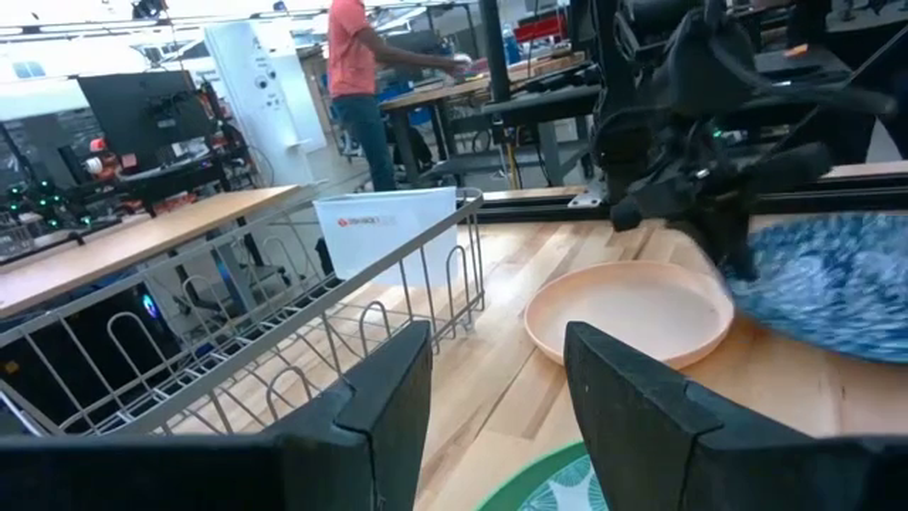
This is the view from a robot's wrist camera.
<question>If you pull the peach bowl seen at x=633, y=315 toward the centre of the photo, on which side of it are you, right or left?</question>
<answer>left</answer>
<question>If the gripper is at the image centre, which way, left or right, must it move in the image to reach the peach bowl seen at x=633, y=315?</question>
<answer>right</answer>
